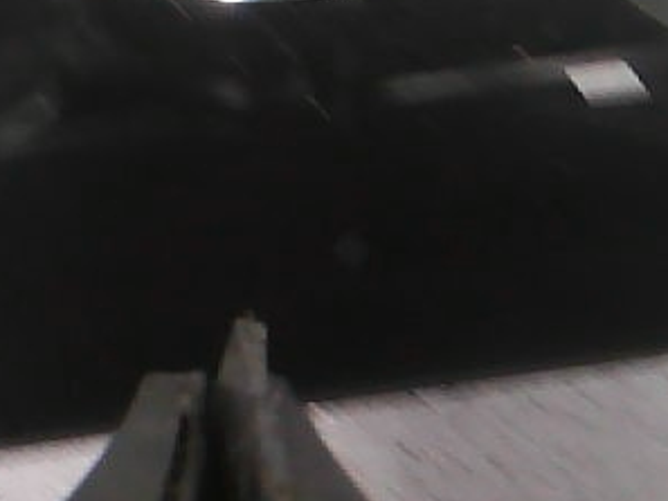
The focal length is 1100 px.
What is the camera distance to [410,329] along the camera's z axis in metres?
0.318

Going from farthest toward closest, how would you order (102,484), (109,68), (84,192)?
(109,68) → (84,192) → (102,484)

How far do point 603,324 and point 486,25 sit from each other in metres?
0.116

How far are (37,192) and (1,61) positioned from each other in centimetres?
5.7

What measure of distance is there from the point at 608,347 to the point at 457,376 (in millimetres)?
43

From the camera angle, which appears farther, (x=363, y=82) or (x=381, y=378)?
(x=363, y=82)

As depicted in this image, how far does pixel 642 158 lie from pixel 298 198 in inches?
4.25

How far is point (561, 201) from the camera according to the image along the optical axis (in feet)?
1.131

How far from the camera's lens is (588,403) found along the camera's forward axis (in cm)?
31.2

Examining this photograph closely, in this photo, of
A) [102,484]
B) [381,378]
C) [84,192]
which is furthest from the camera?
[84,192]

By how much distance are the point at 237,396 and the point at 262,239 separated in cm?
21.2

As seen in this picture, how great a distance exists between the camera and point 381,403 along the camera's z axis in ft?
1.006

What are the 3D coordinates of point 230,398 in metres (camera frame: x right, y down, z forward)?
(-0.012, 0.017, 0.123)

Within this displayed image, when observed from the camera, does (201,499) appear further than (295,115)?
No

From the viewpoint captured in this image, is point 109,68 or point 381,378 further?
point 109,68

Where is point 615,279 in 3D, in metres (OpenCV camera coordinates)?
(0.081, 0.008, 0.331)

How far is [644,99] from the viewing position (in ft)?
1.204

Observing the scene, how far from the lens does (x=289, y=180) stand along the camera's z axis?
1.124 feet

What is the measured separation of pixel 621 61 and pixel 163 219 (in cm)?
16.2

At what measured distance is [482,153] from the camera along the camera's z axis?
352 mm

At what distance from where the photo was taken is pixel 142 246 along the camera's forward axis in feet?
1.074

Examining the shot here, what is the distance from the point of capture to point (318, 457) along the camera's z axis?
0.105 meters

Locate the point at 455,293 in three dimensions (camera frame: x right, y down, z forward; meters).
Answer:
(0.035, 0.012, 0.325)
